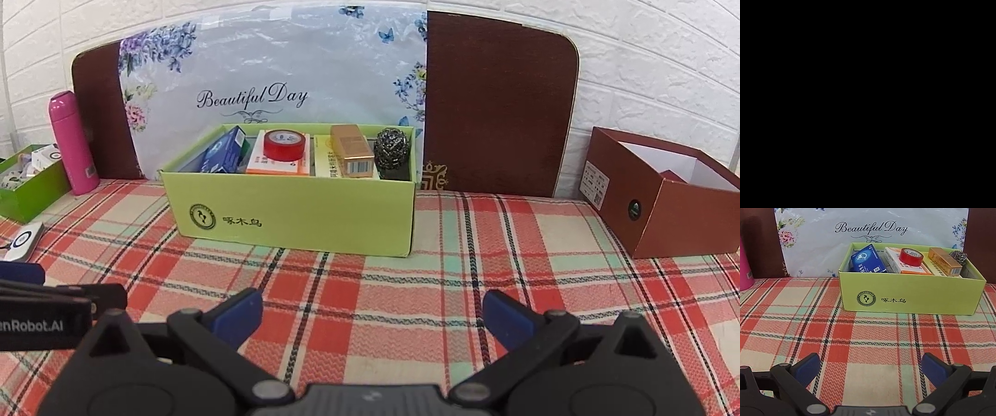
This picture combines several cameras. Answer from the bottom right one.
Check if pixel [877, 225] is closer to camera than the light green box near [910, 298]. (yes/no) No
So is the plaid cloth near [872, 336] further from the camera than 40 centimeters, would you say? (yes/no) No
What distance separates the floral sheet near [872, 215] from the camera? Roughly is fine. ~39 centimeters
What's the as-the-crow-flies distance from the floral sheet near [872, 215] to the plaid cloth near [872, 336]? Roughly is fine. ~27 centimeters
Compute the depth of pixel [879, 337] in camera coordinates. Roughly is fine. ~32 centimeters
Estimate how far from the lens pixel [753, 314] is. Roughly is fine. ~36 centimeters
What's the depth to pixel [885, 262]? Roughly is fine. ~38 centimeters
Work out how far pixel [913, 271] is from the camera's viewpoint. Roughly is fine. ~32 centimeters
